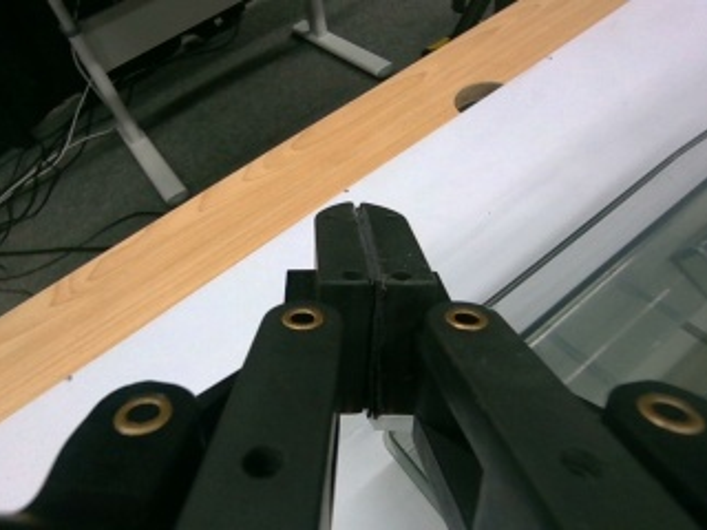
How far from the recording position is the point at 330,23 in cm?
183.1

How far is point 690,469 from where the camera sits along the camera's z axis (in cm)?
5.5

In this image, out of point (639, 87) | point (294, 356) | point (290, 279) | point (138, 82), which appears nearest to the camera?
point (294, 356)

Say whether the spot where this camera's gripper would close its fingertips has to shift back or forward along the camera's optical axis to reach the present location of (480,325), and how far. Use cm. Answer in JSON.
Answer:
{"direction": "back", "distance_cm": 3.3}

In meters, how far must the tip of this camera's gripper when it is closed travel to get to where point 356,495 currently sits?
0.135

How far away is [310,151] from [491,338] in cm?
32.5

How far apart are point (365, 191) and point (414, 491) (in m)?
0.183

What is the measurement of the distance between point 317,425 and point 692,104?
37.1 centimetres

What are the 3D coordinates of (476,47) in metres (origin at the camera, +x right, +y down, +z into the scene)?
(0.109, -0.195, 0.435)

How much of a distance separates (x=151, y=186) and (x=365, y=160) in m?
1.209

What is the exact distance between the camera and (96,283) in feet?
1.064

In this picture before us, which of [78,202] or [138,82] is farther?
[138,82]

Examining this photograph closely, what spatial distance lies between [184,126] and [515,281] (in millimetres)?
1522

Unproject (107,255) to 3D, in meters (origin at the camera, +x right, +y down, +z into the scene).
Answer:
(-0.181, -0.007, 0.340)

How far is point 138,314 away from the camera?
304 mm

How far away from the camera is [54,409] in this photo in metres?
0.248

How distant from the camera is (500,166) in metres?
0.313

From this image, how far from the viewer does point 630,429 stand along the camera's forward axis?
2.37 inches

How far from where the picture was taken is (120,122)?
1434 millimetres

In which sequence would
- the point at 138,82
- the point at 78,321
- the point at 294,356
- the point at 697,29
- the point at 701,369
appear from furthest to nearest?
the point at 138,82 > the point at 697,29 > the point at 78,321 > the point at 701,369 > the point at 294,356

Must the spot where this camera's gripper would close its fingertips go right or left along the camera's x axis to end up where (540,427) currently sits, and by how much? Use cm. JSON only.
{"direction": "right", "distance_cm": 1.9}

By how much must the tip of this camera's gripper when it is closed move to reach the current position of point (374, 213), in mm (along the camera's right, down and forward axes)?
(2, -15, 11)

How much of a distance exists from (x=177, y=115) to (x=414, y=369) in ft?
5.632

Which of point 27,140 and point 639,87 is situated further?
point 27,140

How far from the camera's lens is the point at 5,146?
5.236 feet

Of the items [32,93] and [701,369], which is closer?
[701,369]

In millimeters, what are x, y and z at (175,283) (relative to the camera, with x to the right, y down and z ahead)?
(-119, 13, 315)
